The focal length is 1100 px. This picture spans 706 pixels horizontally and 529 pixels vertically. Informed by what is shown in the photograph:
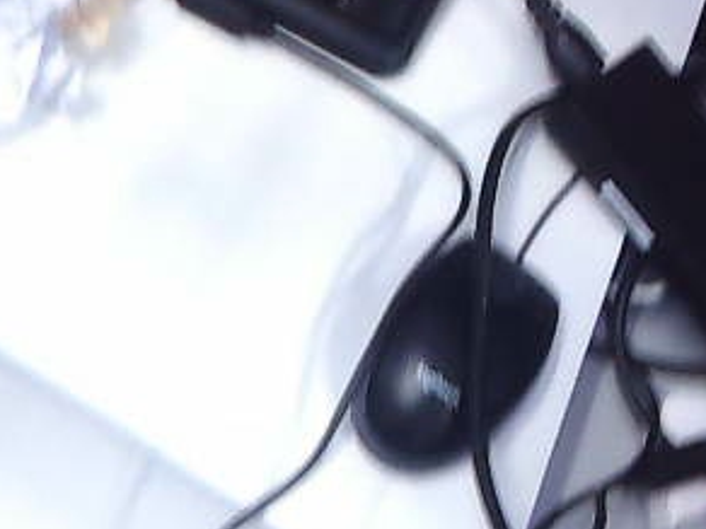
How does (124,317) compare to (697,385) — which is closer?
(124,317)

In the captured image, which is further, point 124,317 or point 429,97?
point 429,97

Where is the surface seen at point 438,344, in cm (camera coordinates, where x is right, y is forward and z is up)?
(3.3, 43.3, -3.1)

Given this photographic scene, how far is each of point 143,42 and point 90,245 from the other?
0.337 feet

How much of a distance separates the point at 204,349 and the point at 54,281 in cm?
6.7

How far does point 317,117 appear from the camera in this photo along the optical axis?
500mm

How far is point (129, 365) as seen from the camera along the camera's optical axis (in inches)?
17.13

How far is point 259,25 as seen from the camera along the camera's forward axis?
0.499 metres

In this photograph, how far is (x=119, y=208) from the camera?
1.503 feet

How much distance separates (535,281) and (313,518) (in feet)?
0.449

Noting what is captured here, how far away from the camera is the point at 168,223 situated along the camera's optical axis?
0.462m

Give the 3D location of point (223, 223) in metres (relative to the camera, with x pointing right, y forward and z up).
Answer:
(-0.055, 0.468, 0.018)

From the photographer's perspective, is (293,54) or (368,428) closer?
(368,428)

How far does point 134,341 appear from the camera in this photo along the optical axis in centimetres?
43.9

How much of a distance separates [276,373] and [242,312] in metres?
0.029

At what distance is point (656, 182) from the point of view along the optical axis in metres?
0.506

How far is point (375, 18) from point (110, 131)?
13.3cm

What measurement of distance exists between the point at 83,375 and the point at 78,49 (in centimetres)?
15.0

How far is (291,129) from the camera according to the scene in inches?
19.45

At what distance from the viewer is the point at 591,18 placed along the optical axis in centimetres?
56.4

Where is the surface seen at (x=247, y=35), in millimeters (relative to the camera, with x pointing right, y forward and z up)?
(-48, 503, 106)
